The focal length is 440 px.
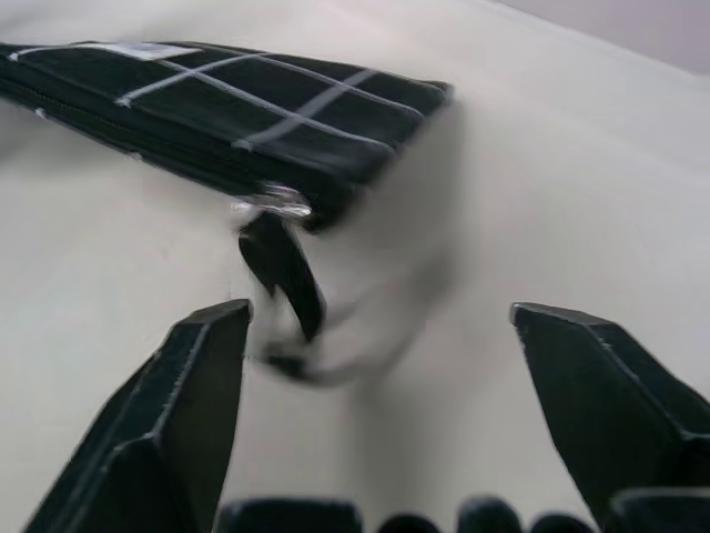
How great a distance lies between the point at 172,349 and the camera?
0.229ft

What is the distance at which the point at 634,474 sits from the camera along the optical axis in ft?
0.209

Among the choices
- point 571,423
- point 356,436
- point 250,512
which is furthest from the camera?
point 356,436

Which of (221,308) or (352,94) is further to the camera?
(352,94)

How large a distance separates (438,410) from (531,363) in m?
0.047

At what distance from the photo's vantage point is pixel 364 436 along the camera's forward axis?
13.1 centimetres

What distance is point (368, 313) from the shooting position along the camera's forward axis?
0.152m

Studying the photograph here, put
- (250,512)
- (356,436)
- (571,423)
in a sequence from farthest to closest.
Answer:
(356,436)
(571,423)
(250,512)

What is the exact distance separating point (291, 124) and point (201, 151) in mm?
29

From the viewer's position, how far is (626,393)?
6.5 cm

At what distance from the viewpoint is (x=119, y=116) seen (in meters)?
0.133

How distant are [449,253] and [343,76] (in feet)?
0.277

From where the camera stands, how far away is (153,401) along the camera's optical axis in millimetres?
61

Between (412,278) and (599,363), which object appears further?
(412,278)

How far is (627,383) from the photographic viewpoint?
6.5 cm

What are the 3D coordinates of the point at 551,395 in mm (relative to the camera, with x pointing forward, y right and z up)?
(84, 39, -25)

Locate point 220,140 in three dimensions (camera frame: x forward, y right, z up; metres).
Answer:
(0.120, -0.036, 0.035)

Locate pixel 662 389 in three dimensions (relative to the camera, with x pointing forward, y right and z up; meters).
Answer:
(0.063, 0.046, -0.018)

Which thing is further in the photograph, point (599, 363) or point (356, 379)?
point (356, 379)

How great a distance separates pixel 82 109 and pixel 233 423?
11.9cm

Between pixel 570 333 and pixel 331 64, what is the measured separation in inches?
6.12

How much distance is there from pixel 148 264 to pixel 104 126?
0.198 feet

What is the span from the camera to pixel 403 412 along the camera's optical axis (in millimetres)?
134
